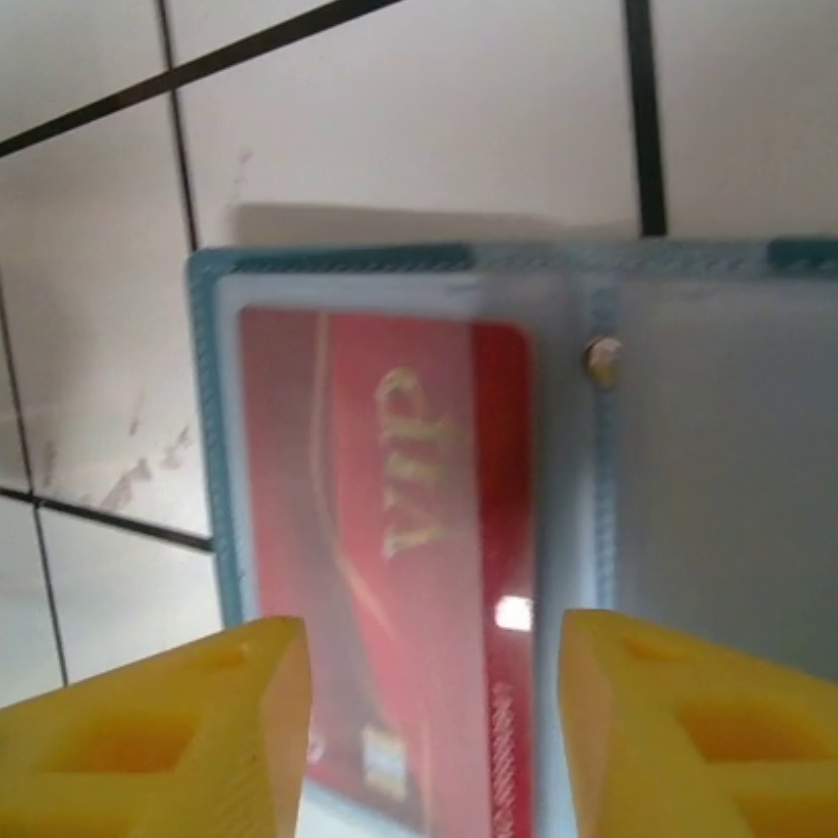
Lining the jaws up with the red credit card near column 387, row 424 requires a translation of 0.6 cm to the left and 1.0 cm up.
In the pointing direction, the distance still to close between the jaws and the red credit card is 3.4 cm.
